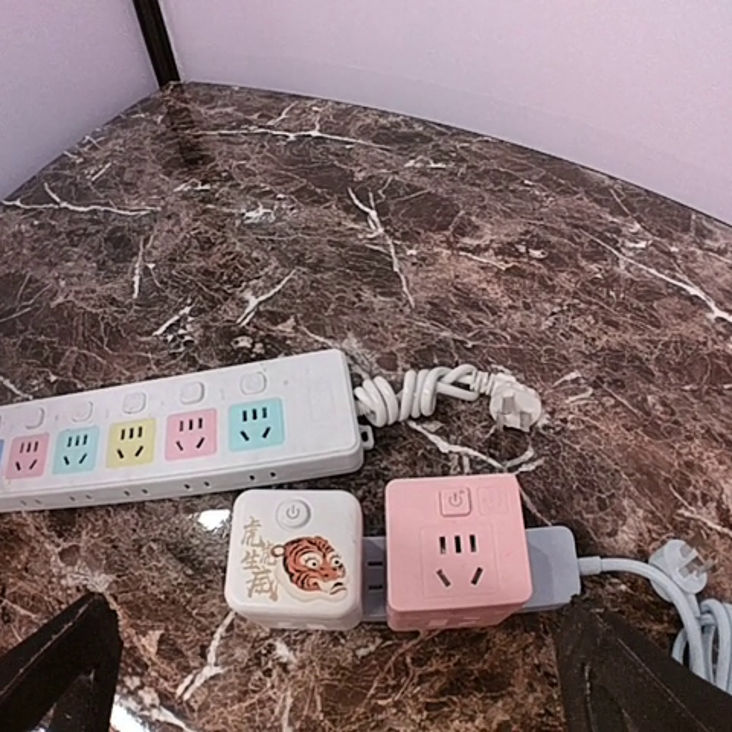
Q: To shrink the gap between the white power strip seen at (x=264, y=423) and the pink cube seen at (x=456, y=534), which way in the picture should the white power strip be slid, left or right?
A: right
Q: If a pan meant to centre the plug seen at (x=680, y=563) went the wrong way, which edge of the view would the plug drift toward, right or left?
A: right
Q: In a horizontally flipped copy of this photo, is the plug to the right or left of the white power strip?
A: left
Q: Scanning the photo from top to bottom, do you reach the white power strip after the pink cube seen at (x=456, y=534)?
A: no
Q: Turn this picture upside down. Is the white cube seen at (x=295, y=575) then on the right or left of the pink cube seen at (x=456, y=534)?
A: right
